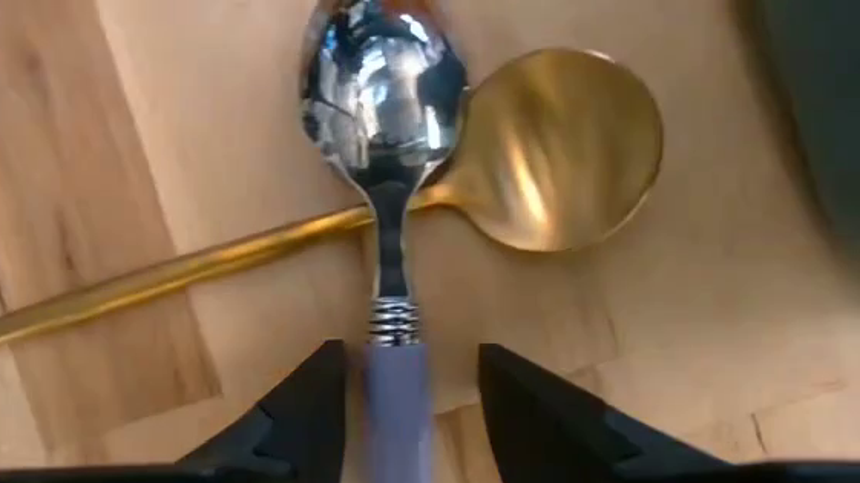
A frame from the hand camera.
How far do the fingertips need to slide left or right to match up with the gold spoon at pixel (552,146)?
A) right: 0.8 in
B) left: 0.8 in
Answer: A
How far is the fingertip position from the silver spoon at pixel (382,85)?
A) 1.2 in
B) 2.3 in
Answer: B
